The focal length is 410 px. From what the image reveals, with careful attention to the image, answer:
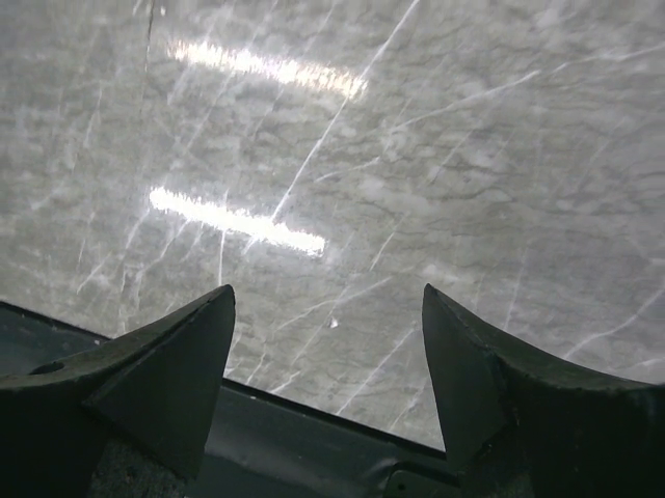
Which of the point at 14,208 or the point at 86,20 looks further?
the point at 14,208

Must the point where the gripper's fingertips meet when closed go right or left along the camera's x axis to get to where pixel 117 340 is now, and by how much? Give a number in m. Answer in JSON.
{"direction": "left", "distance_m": 0.048}

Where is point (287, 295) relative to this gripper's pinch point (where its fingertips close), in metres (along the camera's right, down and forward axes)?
(-0.034, 0.017, 0.150)

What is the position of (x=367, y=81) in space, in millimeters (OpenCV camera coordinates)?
(17, -105, 259)

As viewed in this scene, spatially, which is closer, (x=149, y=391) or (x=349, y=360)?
(x=149, y=391)

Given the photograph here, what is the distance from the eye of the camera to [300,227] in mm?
287

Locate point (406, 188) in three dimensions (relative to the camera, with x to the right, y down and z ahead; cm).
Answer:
(4.3, -3.8, 26.8)

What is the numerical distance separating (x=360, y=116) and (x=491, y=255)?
125 mm

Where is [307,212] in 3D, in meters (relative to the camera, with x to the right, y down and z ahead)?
(-0.023, -0.024, 0.284)

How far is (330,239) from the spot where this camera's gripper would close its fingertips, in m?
0.14

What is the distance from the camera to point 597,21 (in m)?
0.23

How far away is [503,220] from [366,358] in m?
0.14

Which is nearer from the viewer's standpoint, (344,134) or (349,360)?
(344,134)

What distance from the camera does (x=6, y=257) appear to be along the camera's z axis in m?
0.34

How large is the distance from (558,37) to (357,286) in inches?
7.69

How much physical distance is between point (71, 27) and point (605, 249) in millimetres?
394

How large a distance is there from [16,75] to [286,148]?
220 mm

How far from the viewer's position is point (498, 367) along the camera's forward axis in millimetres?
79

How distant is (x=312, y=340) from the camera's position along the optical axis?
302 mm

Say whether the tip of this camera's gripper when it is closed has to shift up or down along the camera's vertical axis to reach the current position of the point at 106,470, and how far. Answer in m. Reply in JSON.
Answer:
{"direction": "down", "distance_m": 0.021}

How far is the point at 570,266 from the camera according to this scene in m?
0.26

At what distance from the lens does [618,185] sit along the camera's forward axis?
0.24 metres

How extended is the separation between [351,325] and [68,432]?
0.24 meters

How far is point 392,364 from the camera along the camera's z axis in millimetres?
294

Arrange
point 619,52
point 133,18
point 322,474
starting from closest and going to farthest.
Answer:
1. point 619,52
2. point 133,18
3. point 322,474

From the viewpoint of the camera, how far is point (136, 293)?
1.063ft

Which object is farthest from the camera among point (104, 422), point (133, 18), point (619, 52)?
point (133, 18)
